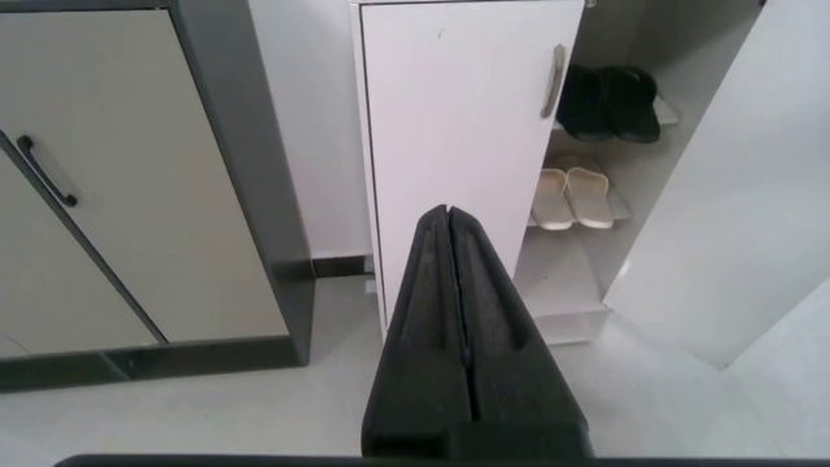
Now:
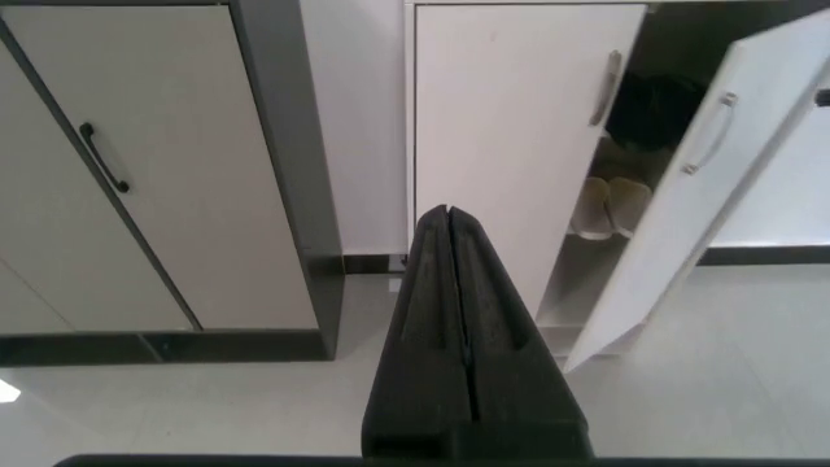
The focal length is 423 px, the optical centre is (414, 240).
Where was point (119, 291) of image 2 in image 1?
[76, 309]
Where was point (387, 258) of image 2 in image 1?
[361, 260]
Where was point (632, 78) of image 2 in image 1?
[577, 70]
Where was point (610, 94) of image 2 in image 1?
[558, 86]
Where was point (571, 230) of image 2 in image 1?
[532, 221]
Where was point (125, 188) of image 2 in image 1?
[72, 202]
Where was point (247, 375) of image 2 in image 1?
[218, 387]
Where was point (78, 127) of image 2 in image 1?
[15, 140]
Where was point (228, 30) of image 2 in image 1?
[170, 34]
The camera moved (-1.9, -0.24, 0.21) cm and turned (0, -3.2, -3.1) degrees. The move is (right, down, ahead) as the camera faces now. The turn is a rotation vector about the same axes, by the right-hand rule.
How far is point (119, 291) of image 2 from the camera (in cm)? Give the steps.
Match in image 1: (76, 309)
Lens distortion: small
Without the rotation = (76, 309) rotated by (0, 3.2, 3.1) degrees = (110, 289)
Disparity in x = 110 − 119 = -9 px, too small to triangulate
Depth by eye ≈ 73.4 cm
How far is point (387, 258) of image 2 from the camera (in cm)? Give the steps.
Match in image 1: (361, 260)
Lens distortion: small
Without the rotation = (361, 260) rotated by (0, 3.2, 3.1) degrees = (384, 258)
Disparity in x = 384 − 387 = -3 px, too small to triangulate
Depth by eye ≈ 108.3 cm
